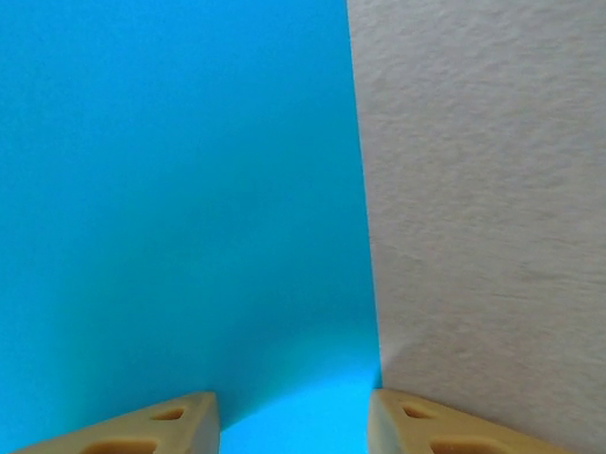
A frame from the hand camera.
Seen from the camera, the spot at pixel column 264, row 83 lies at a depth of 7.3 cm.
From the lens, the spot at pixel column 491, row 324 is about 7.2 cm away.
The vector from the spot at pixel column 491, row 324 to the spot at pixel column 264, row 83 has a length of 5.2 cm.
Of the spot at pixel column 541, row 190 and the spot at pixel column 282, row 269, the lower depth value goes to the spot at pixel column 541, row 190.
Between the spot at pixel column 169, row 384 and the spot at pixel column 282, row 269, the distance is 3.8 cm.
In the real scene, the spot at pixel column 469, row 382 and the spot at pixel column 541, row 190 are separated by 3.6 cm, point to point.
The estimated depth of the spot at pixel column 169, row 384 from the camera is 9.9 cm.
